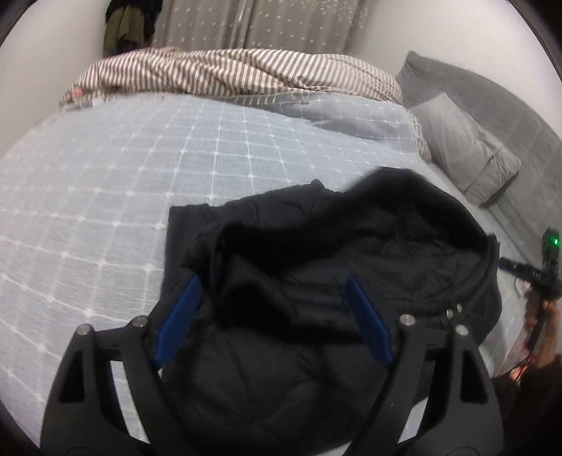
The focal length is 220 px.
depth check: the spot at pixel [130, 176] vs the spot at pixel [379, 161], which is farther

spot at pixel [379, 161]

Would the spot at pixel [332, 173] be farther from the viewpoint than the spot at pixel [349, 121]? Return a boolean.

false

Can you tell how far the spot at pixel [254, 106] is from the camera, in centimeters? Just the number.

69.2

Tell me if the spot at pixel [287, 40] is beyond 90 cm from the camera. Return a boolean.

true

How far does the camera sit from the spot at pixel [316, 180], in centimeters? Just the number.

39.8

Checking: how far is the spot at pixel [349, 121] from the spot at pixel [316, 180], in centimeters? Just the number.

47.0

